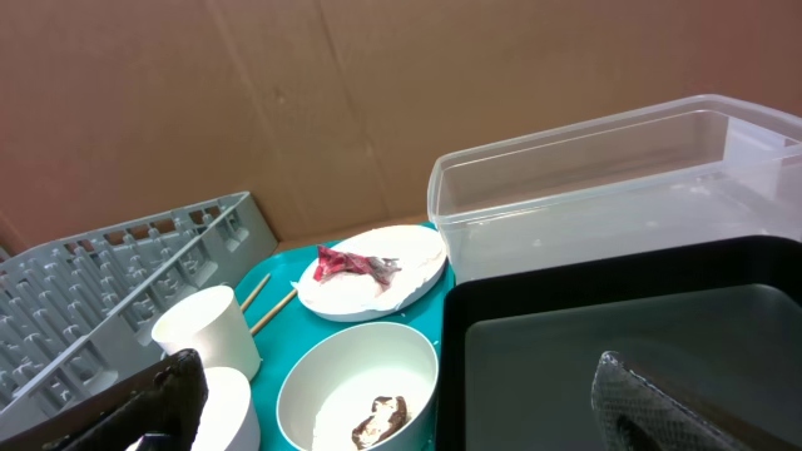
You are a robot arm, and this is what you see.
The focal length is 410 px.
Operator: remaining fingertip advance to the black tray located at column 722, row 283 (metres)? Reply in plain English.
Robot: In the gripper's forward direction, the gap from the tips to the black tray located at column 722, row 283 measures 0.212 m.
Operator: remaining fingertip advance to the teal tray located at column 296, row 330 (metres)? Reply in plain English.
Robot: In the gripper's forward direction, the gap from the tips to the teal tray located at column 296, row 330 measures 0.288 m.
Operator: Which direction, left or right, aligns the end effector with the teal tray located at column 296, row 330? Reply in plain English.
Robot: In the photo, the teal tray located at column 296, row 330 is found to the left of the gripper.
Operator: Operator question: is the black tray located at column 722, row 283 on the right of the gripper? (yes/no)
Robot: yes
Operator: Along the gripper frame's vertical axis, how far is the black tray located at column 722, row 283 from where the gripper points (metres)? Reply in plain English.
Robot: The up/down move of the end effector in its own frame that lines it up with the black tray located at column 722, row 283 is 0.112 m down.
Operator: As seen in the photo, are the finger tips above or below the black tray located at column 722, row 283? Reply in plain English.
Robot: The finger tips appear below the black tray located at column 722, row 283 in the photo.
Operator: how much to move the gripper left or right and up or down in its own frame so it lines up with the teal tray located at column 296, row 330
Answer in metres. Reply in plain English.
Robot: The alignment correction needed for the teal tray located at column 296, row 330 in the gripper frame is 0.114 m left and 0.223 m down.
